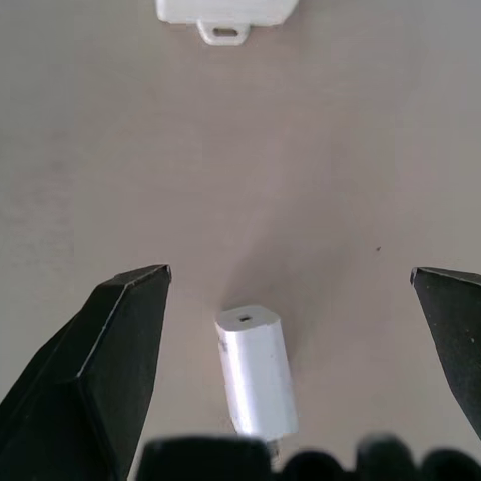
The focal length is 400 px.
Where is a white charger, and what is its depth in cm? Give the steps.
Location: (256, 370)
Edge pixels: (225, 379), (289, 369)
Apparent size = √((289 − 225)² + (379 − 369)²) = 65 px
Physical size ≈ 2.9 cm
Depth = focal length × physical size / apparent size = 400 × 2.9 / 65 = 17.8 cm
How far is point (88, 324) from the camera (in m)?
0.066
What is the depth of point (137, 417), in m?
0.077
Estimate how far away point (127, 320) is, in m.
0.073
